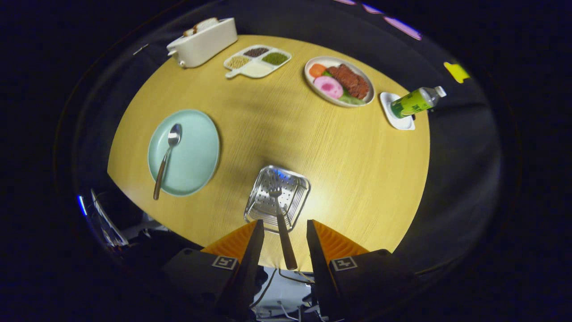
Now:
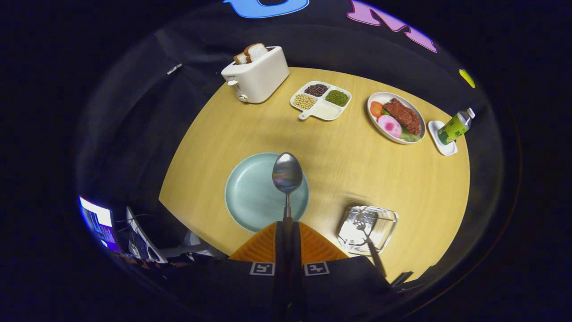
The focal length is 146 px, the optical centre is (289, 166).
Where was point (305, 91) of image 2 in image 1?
[244, 53]
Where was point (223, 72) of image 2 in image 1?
[169, 45]
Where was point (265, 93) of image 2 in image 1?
[203, 58]
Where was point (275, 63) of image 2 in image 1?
[219, 33]
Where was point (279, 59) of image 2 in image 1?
[226, 29]
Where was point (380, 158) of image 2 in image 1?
[308, 118]
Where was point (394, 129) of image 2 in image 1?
[333, 90]
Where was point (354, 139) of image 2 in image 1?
[281, 97]
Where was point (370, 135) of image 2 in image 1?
[301, 93]
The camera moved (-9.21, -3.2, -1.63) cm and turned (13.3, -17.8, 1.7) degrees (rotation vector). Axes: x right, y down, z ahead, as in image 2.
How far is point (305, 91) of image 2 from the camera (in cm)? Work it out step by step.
In image 1: (244, 53)
Lens distortion: too large to triangulate
Depth ≈ 43.0 cm
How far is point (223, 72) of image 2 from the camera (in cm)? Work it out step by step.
In image 1: (169, 45)
Lens distortion: too large to triangulate
Depth ≈ 31.9 cm
